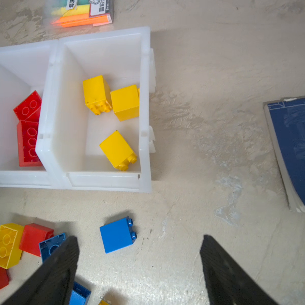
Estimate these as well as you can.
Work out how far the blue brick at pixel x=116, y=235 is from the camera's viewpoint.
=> 22.1 centimetres
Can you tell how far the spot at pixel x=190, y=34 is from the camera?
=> 28.2 centimetres
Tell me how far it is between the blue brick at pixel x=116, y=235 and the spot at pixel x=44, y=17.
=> 41.5 centimetres
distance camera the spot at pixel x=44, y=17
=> 33.2 centimetres
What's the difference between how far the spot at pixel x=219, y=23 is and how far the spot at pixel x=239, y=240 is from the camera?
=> 6.0 centimetres
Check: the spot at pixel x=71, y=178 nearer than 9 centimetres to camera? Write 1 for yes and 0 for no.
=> 0
